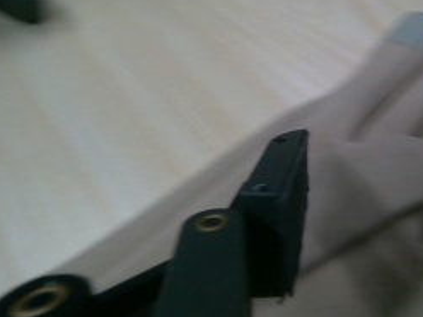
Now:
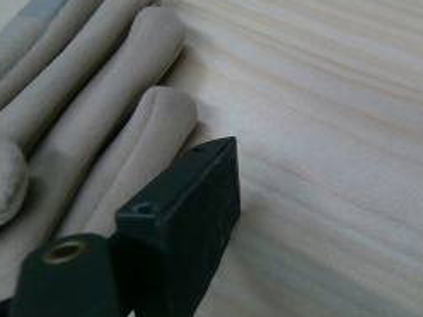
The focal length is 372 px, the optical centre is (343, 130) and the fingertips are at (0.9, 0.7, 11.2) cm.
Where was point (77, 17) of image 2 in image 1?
out of view
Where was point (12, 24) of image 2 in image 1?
[385, 48]
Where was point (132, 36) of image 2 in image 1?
out of view
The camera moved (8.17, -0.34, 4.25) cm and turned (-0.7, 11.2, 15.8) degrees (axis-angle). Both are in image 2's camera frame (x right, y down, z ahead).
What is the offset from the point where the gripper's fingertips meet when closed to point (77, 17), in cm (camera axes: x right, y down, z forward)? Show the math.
Same point in image 1: out of view, so can't triangulate
Depth ≈ 12.1 cm
Right of the camera = (x - centre x) · depth / focal length = (77 - 343) · 12.1 / 372 = -8.7 cm
Down from the camera = (y - centre y) · depth / focal length = (17 - 130) · 12.1 / 372 = -3.7 cm
Offset = (right, down, depth) - fingertips = (-8.7, -3.7, 12.1) - (0.9, 0.7, 11.2) = (-9.6, -4.4, 0.9) cm
Would closing now pinch that exact spot? no
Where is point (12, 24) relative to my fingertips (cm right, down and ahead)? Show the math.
Same point in image 1: (385, 48)
Lens distortion: small
Corrected for the turn = (385, 48) rotated by (0.7, -11.2, -15.8) degrees = (288, 45)
Shift in x = 288 - 12 = 276 px
Pixels from centre = 288 - 343 = -55 px
Depth = (focal length · move right - pixels from centre · move ahead) / shift = (372 · 8.17 - (-55) · 4.25) / 276 = (3039.24 - (-233.75)) / 276 = 3272.99 / 276 = 11.9 cm
Right of the camera = (x - centre x) · depth / focal length = (12 - 343) · 11.9 / 372 = -10.6 cm
Down from the camera = (y - centre y) · depth / focal length = (24 - 130) · 11.9 / 372 = -3.4 cm
Offset = (right, down, depth) - fingertips = (-10.6, -3.4, 11.9) - (0.9, 0.7, 11.2) = (-11.5, -4.1, 0.7) cm
Would closing now pinch that exact spot? no
